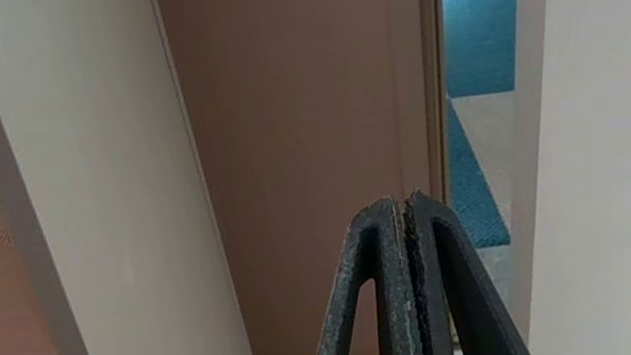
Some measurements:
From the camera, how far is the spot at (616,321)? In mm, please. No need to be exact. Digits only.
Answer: 689
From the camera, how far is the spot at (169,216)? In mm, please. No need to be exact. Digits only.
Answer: 643
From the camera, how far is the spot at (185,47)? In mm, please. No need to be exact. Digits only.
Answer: 828
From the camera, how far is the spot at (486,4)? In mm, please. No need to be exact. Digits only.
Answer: 2371
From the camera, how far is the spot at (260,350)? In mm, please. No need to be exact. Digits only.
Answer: 1042
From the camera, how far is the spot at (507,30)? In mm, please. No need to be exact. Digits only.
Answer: 2208
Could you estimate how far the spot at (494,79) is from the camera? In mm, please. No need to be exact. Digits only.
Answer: 1983
